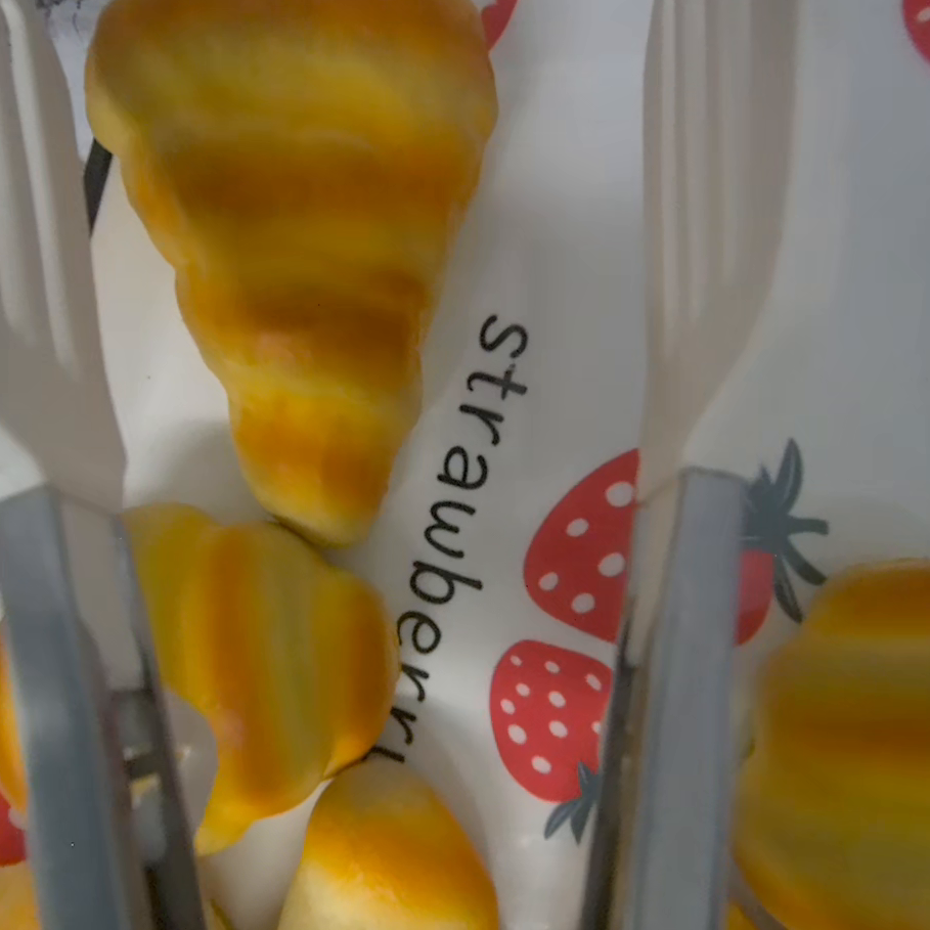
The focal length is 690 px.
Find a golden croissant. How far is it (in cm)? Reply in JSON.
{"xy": [288, 57], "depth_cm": 11.9}
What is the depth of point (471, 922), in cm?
13.8
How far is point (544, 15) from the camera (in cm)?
16.0
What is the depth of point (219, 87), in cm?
12.0
